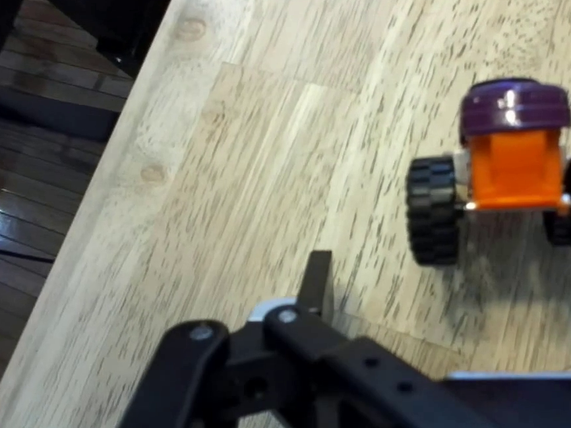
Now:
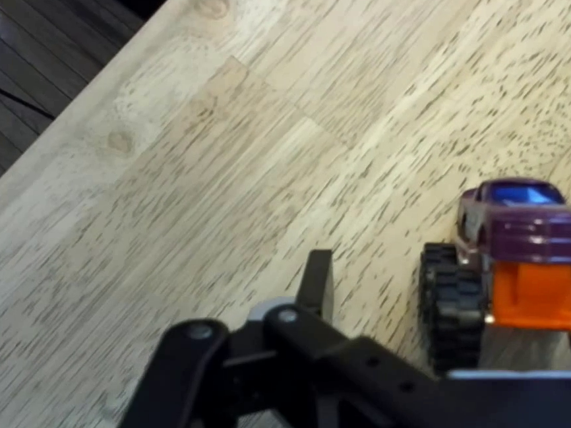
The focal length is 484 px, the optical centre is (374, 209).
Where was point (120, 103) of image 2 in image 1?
[141, 141]
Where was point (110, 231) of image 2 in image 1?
[171, 253]
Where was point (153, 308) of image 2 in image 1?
[235, 305]
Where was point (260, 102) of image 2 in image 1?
[263, 89]
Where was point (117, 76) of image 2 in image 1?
[131, 121]
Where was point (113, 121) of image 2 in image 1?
[141, 159]
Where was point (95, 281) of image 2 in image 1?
[173, 303]
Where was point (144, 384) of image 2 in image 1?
on the gripper
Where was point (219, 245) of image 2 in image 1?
[273, 224]
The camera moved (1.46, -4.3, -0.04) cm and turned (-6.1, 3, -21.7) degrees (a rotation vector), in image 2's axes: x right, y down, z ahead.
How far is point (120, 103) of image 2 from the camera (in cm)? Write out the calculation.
Match in image 1: (141, 141)
Lens distortion: small
With the camera's turn undone = (141, 141) rotated by (6.1, -3, 21.7) degrees = (156, -6)
Shift in y = -6 - 103 = -109 px
Pixels from centre = -6 - 209 = -215 px
Depth = (focal length · move down - pixels from centre · move ahead) / shift = (484 · (-4.3) - (-215) · (-0.04)) / (-109) = (-2081.2 - 8.6) / (-109) = -2089.8 / (-109) = 19.2 cm
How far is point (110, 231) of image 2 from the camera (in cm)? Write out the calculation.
Match in image 1: (171, 253)
Lens distortion: small
With the camera's turn undone = (171, 253) rotated by (6.1, -3, 21.7) degrees = (148, 118)
Shift in y = 118 - 231 = -113 px
Pixels from centre = 118 - 209 = -91 px
Depth = (focal length · move down - pixels from centre · move ahead) / shift = (484 · (-4.3) - (-91) · (-0.04)) / (-113) = (-2081.2 - 3.64) / (-113) = -2084.84 / (-113) = 18.4 cm
